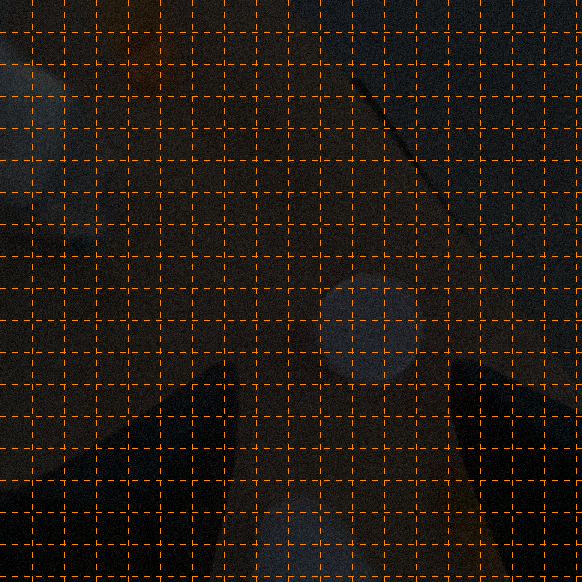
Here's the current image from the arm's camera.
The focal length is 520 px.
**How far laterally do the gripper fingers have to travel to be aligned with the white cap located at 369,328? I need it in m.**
0.006m right.

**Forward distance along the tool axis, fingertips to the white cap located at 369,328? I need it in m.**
Estimated 0.021m.

